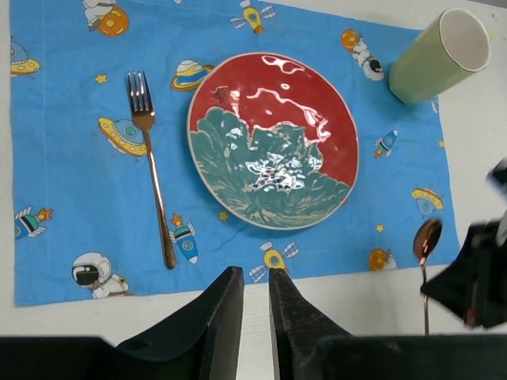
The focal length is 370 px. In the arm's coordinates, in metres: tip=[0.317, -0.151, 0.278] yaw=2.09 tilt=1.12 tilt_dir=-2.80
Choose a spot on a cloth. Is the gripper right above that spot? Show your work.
Cloth: at (88, 242)
Spot straight below the gripper: (176, 295)
Offset right in the picture ~ -0.089 m
Offset up in the picture ~ 0.052 m
Picture right, in the arm's axes = (cos(yaw), sin(yaw)) = (cos(2.09), sin(2.09)) = (-0.496, 0.868)
Picture up, in the arm's axes = (-sin(yaw), cos(yaw)) = (-0.868, -0.496)
Move = offset right * picture right + offset up * picture up = -0.089 * (-0.496, 0.868) + 0.052 * (-0.868, -0.496) = (-0.001, -0.103) m
Target = tip + move = (0.317, -0.151) + (-0.001, -0.103) = (0.316, -0.254) m
Distance to move = sqrt((-0.001)**2 + (-0.103)**2) = 0.103 m
Lined up (within 0.02 m)? 0.103 >= 0.02, so no
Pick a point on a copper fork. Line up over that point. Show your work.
Copper fork: at (141, 104)
Spot straight below the gripper: (176, 295)
Offset right in the picture ~ -0.047 m
Offset up in the picture ~ 0.203 m
Picture right, in the arm's axes = (cos(yaw), sin(yaw)) = (cos(2.09), sin(2.09)) = (-0.496, 0.868)
Picture up, in the arm's axes = (-sin(yaw), cos(yaw)) = (-0.868, -0.496)
Move = offset right * picture right + offset up * picture up = -0.047 * (-0.496, 0.868) + 0.203 * (-0.868, -0.496) = (-0.153, -0.141) m
Target = tip + move = (0.317, -0.151) + (-0.153, -0.141) = (0.164, -0.292) m
Distance to move = sqrt((-0.153)**2 + (-0.141)**2) = 0.208 m
Lined up already (within 0.02 m)? 0.208 >= 0.02, so no
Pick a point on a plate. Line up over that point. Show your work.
Plate: at (272, 129)
Spot straight below the gripper: (176, 295)
Offset right in the picture ~ 0.103 m
Offset up in the picture ~ 0.199 m
Picture right, in the arm's axes = (cos(yaw), sin(yaw)) = (cos(2.09), sin(2.09)) = (-0.496, 0.868)
Picture up, in the arm's axes = (-sin(yaw), cos(yaw)) = (-0.868, -0.496)
Move = offset right * picture right + offset up * picture up = 0.103 * (-0.496, 0.868) + 0.199 * (-0.868, -0.496) = (-0.224, -0.009) m
Target = tip + move = (0.317, -0.151) + (-0.224, -0.009) = (0.093, -0.160) m
Distance to move = sqrt((-0.224)**2 + (-0.009)**2) = 0.224 m
Lined up already (within 0.02 m)? 0.224 >= 0.02, so no
